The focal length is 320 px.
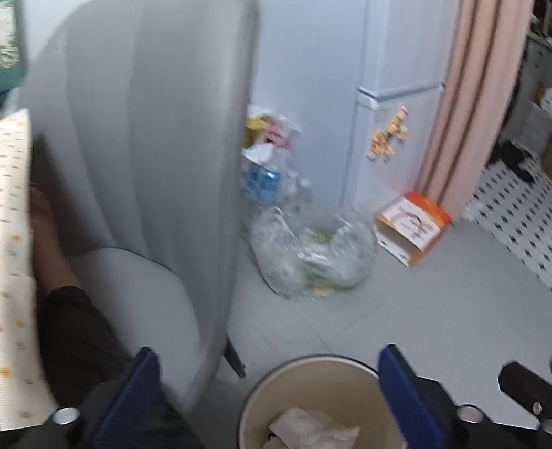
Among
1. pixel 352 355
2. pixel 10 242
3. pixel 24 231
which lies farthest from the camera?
pixel 352 355

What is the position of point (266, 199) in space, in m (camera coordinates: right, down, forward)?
(-0.029, -0.075, 0.974)

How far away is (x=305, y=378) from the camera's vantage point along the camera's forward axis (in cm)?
48.1

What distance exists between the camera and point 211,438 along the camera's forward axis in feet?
2.23

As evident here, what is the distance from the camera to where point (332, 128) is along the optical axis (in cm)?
92.0

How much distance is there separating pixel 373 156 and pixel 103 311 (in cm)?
78.8

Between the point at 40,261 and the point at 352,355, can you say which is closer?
the point at 40,261

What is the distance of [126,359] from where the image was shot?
354 millimetres

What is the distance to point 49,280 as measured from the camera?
0.41 m

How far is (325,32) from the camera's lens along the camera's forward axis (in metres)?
0.76

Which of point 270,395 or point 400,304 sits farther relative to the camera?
point 400,304

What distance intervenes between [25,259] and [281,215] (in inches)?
29.82

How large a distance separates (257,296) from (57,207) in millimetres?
669

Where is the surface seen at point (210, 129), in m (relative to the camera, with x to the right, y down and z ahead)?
(-0.059, -0.087, 0.280)

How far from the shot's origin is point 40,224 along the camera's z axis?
1.473ft

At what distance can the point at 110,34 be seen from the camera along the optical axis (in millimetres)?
383

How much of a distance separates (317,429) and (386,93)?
81.9 cm

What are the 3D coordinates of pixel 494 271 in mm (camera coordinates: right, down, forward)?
(900, 163, 1101)

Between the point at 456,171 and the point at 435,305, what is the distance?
50.8cm

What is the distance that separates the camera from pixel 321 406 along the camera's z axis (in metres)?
0.56

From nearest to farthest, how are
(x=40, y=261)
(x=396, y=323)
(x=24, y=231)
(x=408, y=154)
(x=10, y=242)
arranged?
(x=10, y=242) → (x=24, y=231) → (x=40, y=261) → (x=396, y=323) → (x=408, y=154)

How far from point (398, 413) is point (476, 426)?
0.03 metres

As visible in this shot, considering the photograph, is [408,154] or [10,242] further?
[408,154]
